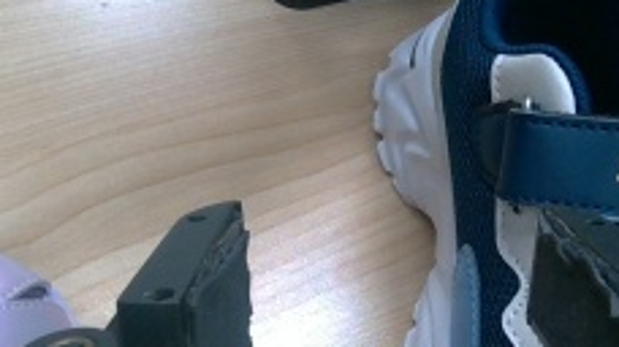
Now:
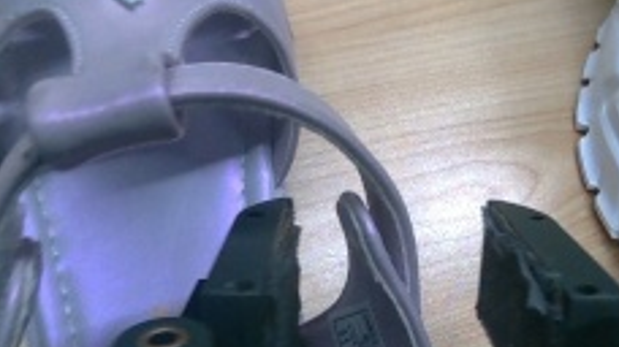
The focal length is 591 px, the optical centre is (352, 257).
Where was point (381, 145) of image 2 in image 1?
out of view
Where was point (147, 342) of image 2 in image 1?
on the gripper
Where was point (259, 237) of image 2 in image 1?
on the gripper
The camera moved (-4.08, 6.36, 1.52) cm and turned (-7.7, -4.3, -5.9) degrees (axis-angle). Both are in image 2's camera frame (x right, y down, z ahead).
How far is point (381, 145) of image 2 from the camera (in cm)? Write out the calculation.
In image 1: out of view, so can't triangulate
Depth by eye ~ 15.8 cm
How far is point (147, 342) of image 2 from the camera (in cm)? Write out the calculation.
In image 1: it moves with the camera, so can't triangulate
Depth by eye ~ 7.4 cm
